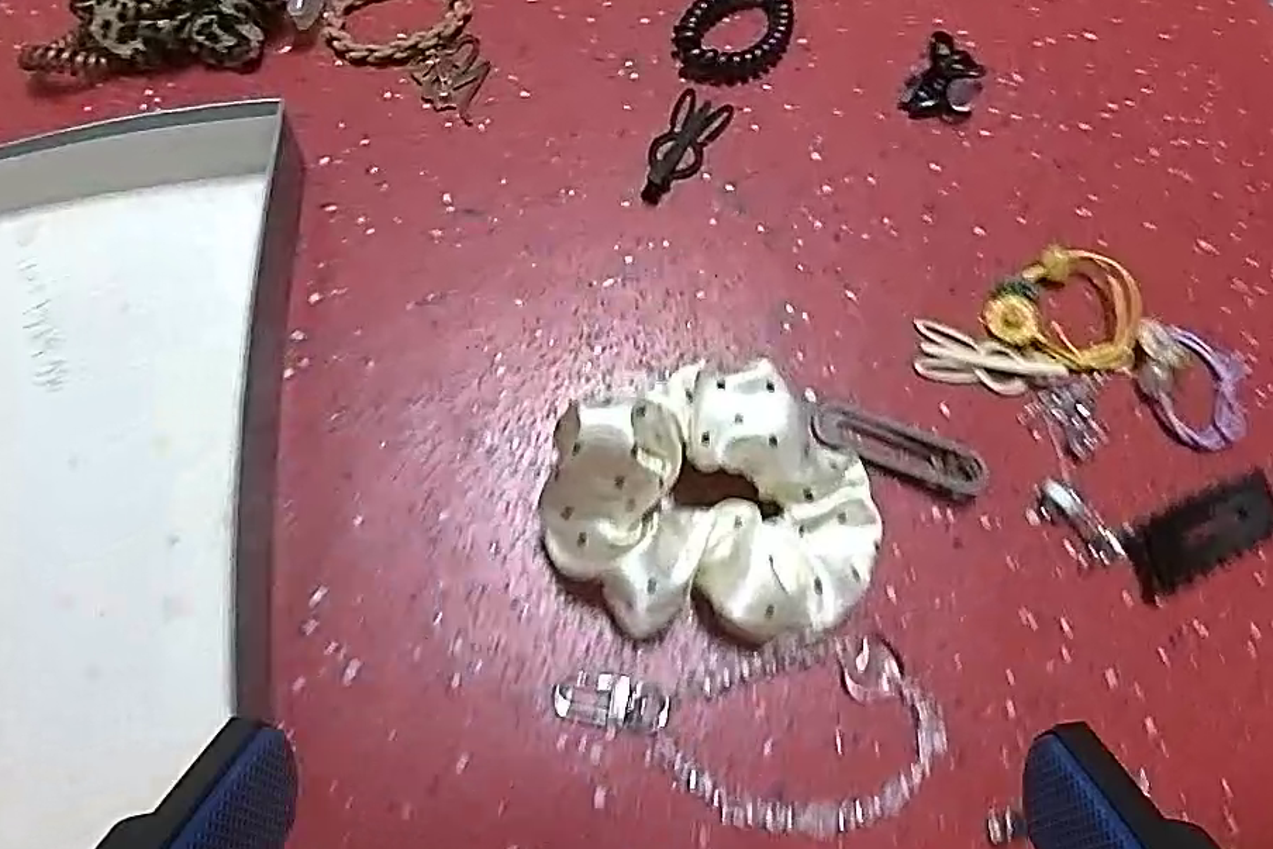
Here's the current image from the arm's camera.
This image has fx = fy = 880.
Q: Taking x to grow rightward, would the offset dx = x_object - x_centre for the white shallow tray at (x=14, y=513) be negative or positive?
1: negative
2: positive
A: 1
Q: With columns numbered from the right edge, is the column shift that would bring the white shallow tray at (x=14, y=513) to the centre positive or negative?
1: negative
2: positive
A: 1
